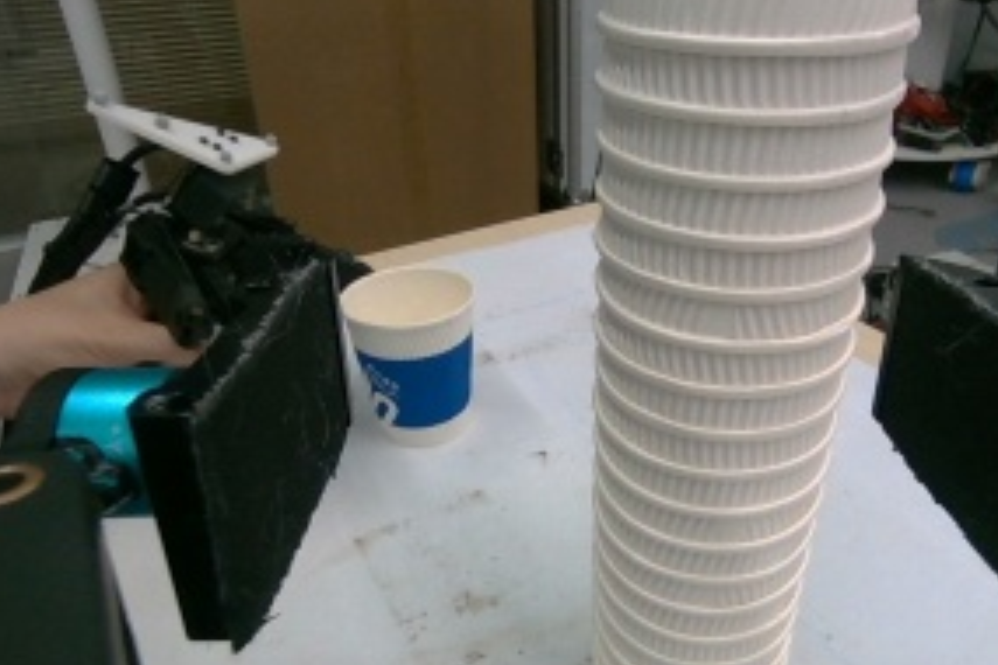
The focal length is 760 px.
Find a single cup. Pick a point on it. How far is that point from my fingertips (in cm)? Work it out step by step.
Where the fingertips would meet: at (613, 390), depth ≈ 11.2 cm
Single cup: at (411, 355), depth ≈ 42.8 cm
Forward = object depth - fingertip depth = 42.8 - 11.2 = 31.6 cm
Right of the fingertips ≈ -8.8 cm
Down from the fingertips ≈ -0.1 cm
Straight-line distance = √(forward² + right² + down²) = √(31.6² + (-8.8)² + (-0.1)²) = 32.8 cm
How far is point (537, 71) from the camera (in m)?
2.26
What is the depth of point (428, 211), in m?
2.13
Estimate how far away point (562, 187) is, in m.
2.41
